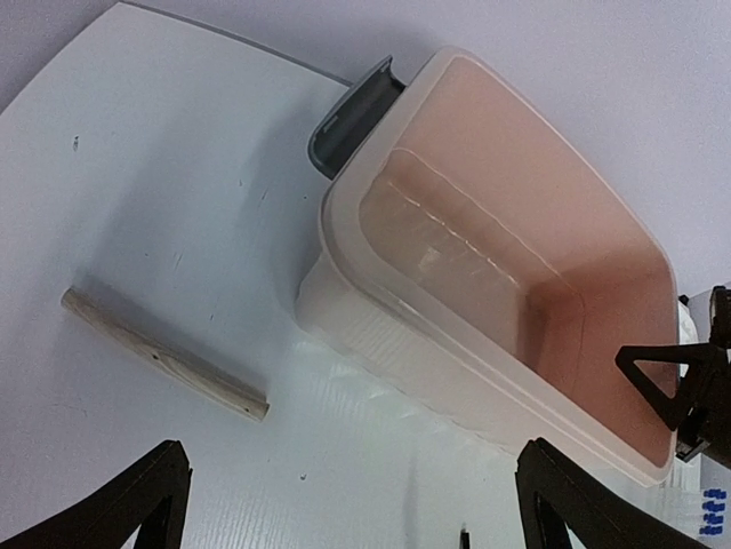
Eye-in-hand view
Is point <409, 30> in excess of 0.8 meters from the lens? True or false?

false

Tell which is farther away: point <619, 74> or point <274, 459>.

point <619, 74>

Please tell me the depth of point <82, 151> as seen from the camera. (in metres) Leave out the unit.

0.247

